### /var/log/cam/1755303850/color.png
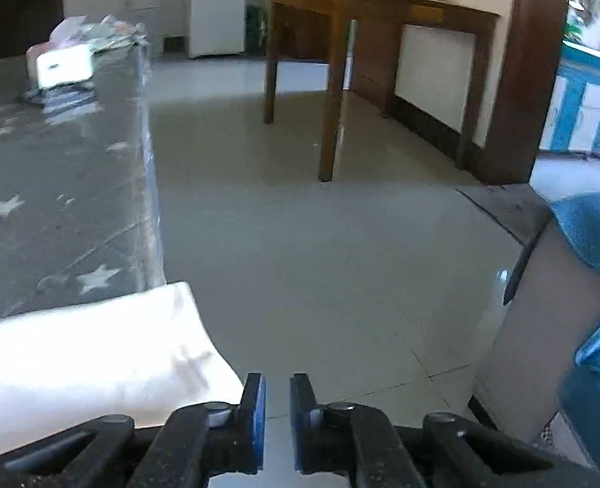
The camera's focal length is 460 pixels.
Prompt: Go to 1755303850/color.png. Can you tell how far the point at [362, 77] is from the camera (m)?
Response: around 2.92 m

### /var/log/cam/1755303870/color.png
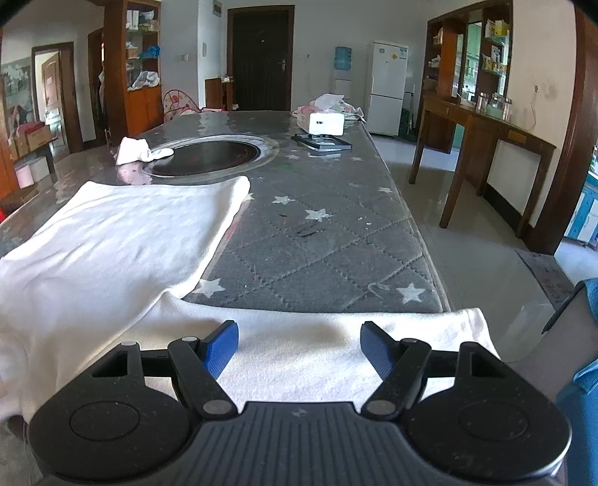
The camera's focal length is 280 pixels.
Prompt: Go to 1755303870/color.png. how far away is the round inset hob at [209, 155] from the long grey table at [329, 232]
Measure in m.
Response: around 0.33 m

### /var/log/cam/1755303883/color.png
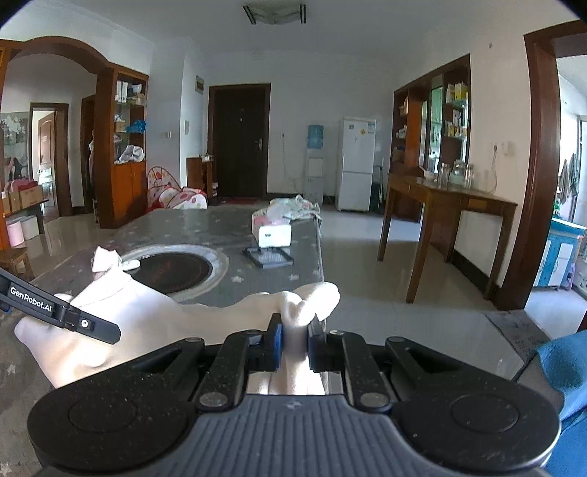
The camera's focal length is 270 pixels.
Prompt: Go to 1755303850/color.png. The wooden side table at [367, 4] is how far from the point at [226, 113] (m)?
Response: around 1.23 m

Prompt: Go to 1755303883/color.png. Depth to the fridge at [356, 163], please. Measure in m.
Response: around 3.83 m

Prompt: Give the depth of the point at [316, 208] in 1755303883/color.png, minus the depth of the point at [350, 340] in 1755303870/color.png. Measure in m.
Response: 0.89 m

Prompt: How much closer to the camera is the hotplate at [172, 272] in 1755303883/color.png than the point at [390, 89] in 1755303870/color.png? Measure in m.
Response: 2.66 m

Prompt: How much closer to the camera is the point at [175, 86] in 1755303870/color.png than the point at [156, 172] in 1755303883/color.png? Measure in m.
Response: 0.50 m

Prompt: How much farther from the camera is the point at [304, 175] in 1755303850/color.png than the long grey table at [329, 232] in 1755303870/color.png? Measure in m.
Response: 1.65 m

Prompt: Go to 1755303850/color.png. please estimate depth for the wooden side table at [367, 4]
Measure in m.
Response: around 1.52 m

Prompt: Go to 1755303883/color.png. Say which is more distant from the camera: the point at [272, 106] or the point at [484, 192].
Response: the point at [272, 106]

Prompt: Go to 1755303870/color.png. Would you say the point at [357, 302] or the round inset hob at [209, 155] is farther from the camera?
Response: the round inset hob at [209, 155]

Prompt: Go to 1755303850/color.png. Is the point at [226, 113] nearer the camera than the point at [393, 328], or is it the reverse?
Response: the point at [393, 328]

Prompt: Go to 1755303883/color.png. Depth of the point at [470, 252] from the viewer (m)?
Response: around 2.06 m

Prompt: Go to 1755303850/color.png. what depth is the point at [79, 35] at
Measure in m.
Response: around 0.61 m

